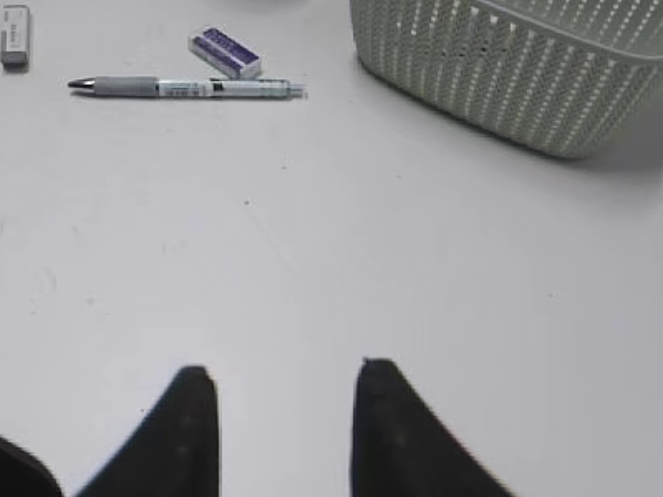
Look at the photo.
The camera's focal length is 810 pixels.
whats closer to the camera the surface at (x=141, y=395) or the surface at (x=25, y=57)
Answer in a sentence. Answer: Of the surface at (x=141, y=395) and the surface at (x=25, y=57), nearest the camera position is the surface at (x=141, y=395).
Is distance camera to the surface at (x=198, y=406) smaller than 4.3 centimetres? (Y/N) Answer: N.
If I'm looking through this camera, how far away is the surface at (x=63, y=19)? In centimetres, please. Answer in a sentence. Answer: The distance from the camera to the surface at (x=63, y=19) is 53.4 centimetres.
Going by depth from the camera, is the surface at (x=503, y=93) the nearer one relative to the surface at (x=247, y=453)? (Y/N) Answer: N.
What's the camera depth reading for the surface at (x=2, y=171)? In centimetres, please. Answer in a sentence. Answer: The estimated depth of the surface at (x=2, y=171) from the camera is 44.6 centimetres.
